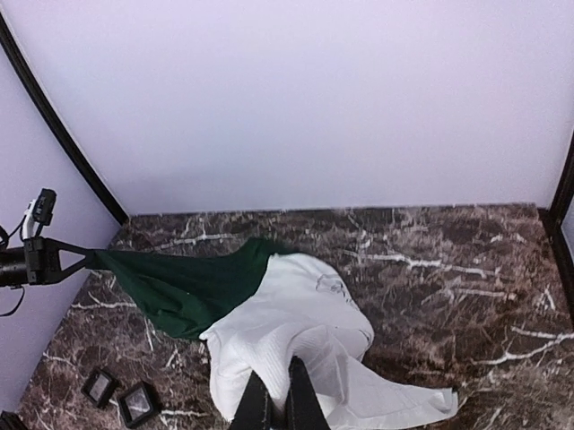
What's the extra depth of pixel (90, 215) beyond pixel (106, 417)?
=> 40.5 cm, approximately.
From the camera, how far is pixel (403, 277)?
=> Its depth is about 48.5 cm.
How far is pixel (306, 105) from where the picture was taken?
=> 51.2 cm or so.
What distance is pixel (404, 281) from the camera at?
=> About 47.8 cm.
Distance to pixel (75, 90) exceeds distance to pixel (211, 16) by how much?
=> Pixel (75, 90) sits 18.0 cm further back.
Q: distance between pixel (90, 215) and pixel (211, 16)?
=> The distance is about 70.6 cm.
